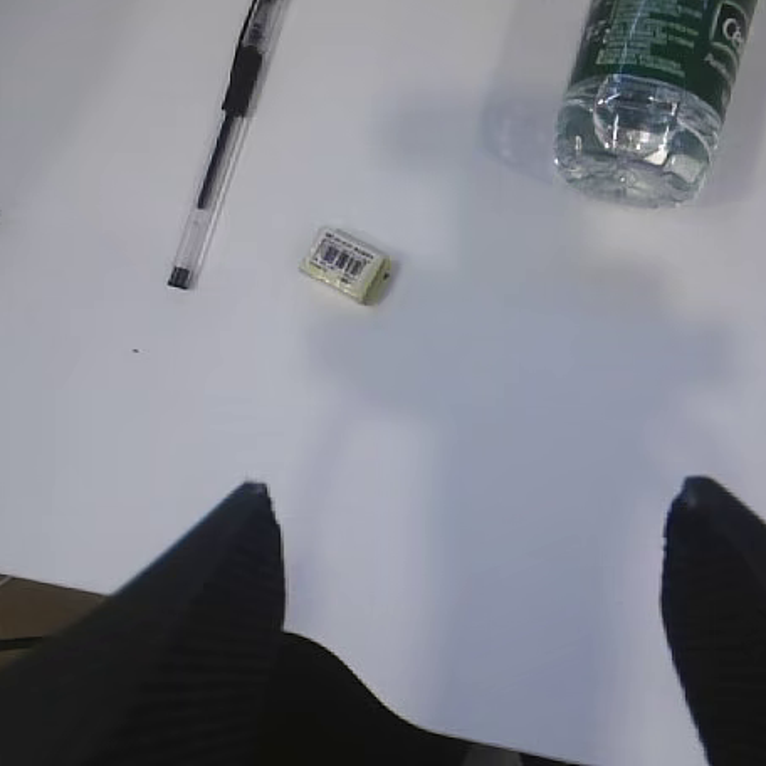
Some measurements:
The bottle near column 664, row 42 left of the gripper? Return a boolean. false
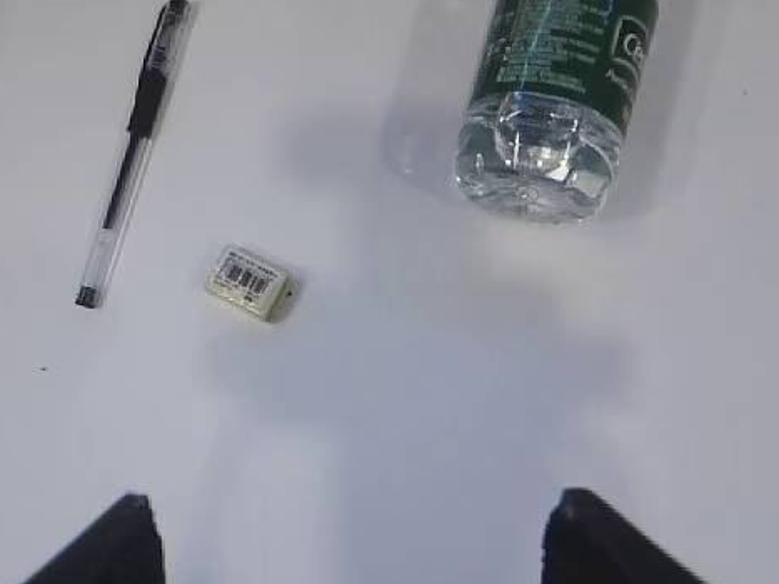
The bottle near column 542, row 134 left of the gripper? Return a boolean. false
